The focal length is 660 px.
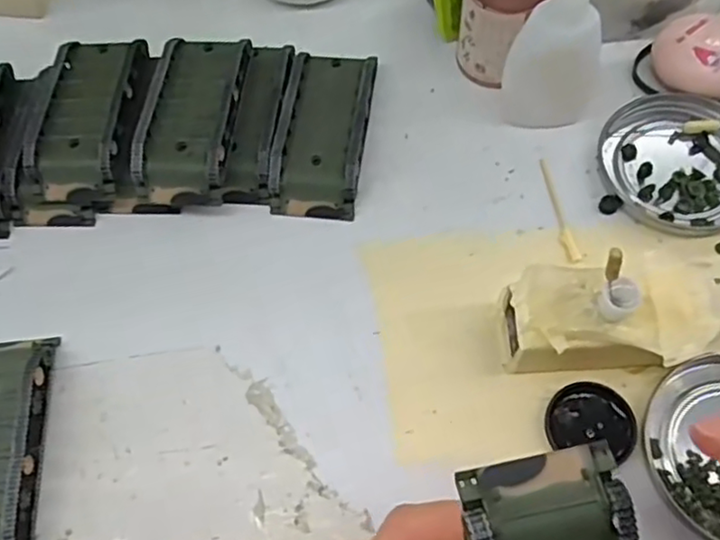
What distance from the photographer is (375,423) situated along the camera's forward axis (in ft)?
0.932

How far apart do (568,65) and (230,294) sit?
0.195 m

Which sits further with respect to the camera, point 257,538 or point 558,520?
point 257,538

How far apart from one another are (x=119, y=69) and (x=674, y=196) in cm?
28.9

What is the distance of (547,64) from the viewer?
31.2 centimetres

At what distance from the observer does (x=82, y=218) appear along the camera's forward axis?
0.337m

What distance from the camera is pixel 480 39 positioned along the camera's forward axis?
13.19 inches

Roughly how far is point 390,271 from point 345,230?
3.2 centimetres

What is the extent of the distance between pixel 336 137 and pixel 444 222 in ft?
0.233

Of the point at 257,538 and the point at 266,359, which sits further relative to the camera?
the point at 266,359

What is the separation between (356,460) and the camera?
0.278 meters

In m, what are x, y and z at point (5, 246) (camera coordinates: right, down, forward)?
(-0.180, -0.012, 0.336)

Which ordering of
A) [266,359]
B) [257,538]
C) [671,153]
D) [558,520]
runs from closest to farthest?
1. [558,520]
2. [257,538]
3. [266,359]
4. [671,153]

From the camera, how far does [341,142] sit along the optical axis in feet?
1.109

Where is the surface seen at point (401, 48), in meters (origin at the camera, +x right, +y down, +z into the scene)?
(0.023, -0.125, 0.371)

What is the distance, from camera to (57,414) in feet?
0.966

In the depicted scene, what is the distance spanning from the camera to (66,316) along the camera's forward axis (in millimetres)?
317

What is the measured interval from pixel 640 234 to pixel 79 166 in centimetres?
27.3

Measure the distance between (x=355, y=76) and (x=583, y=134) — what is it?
12.4 centimetres

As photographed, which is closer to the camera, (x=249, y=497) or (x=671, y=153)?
(x=249, y=497)

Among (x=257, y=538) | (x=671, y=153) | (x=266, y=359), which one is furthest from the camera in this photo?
(x=671, y=153)

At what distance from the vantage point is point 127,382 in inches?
11.77

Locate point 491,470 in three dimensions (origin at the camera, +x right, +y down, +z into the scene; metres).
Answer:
(0.035, 0.054, 0.177)
